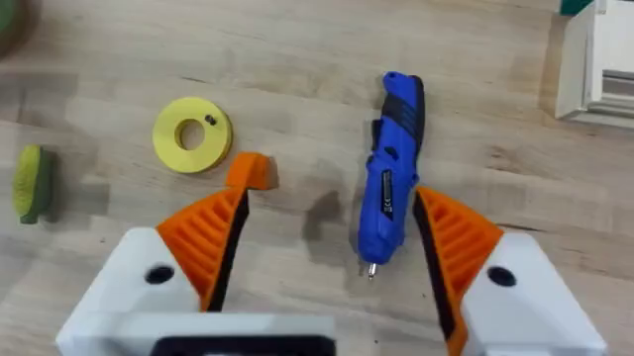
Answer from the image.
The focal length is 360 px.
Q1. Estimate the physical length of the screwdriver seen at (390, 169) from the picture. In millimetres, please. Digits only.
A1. 199

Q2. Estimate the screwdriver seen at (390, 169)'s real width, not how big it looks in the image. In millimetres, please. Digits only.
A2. 54

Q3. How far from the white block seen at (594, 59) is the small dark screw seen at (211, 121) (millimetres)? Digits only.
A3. 394

